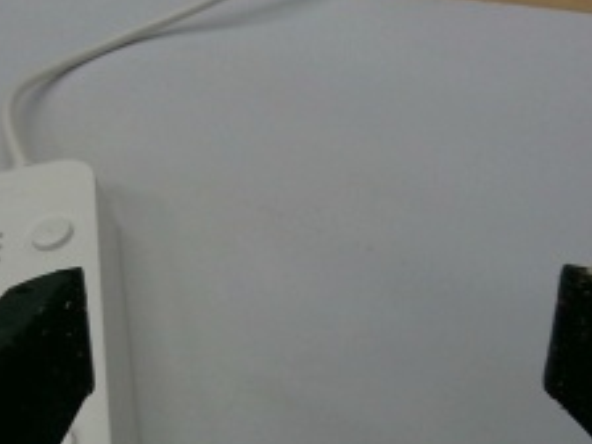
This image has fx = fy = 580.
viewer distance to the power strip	206 mm
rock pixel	Not in the image
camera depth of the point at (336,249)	229 mm
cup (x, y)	Not in this picture
